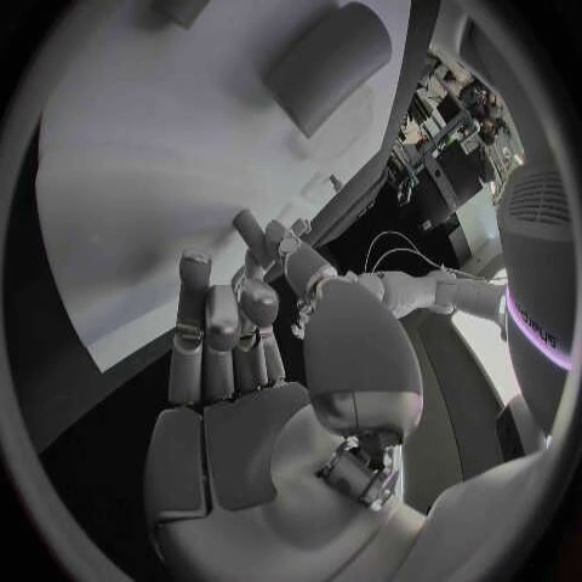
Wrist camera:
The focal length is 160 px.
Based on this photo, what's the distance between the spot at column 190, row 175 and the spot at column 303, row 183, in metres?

About 0.137 metres

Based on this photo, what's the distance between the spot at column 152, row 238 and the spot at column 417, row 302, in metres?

About 0.553 metres

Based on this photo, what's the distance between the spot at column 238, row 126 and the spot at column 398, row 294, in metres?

About 0.436 metres

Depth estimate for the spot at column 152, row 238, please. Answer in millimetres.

About 80 millimetres

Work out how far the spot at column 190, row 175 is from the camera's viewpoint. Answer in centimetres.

About 7.3 centimetres

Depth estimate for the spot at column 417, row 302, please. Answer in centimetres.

About 37.7 centimetres

